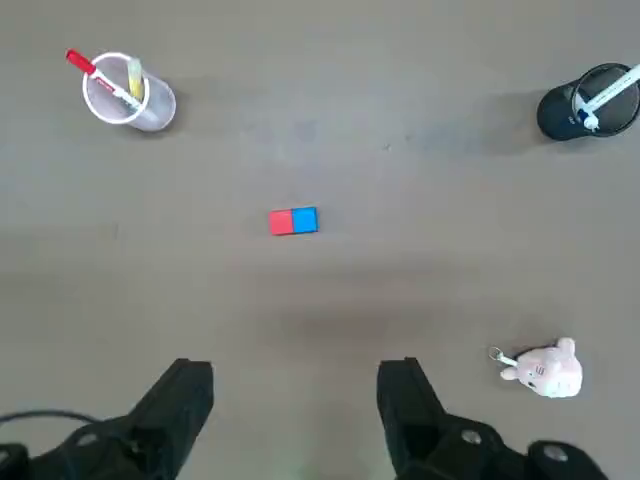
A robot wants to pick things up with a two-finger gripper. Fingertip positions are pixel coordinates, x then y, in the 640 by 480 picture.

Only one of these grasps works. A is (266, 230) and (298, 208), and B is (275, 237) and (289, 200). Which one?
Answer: B

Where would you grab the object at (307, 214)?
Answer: [[294, 201], [296, 237]]

